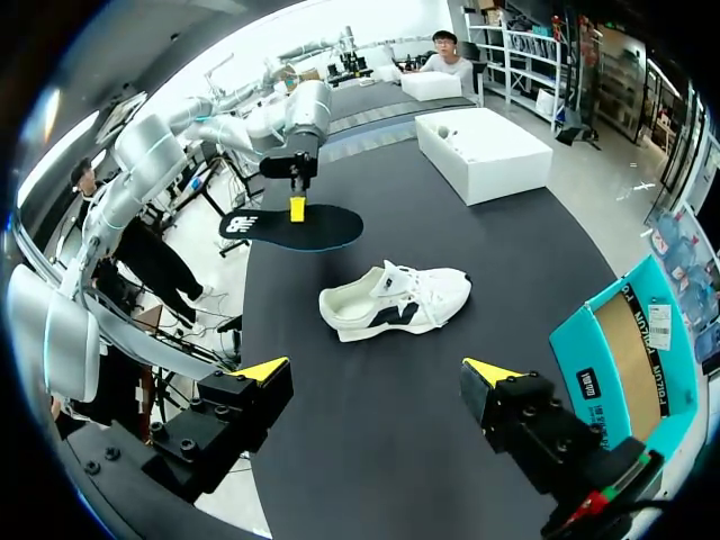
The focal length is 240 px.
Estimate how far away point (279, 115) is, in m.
0.391
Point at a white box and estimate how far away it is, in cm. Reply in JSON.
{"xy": [488, 158], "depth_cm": 48.7}
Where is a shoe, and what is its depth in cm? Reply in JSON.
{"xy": [406, 298], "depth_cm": 40.4}
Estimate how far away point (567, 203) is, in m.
1.457
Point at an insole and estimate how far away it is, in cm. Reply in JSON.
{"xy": [331, 227], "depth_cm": 38.6}
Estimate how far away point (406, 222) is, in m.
0.611
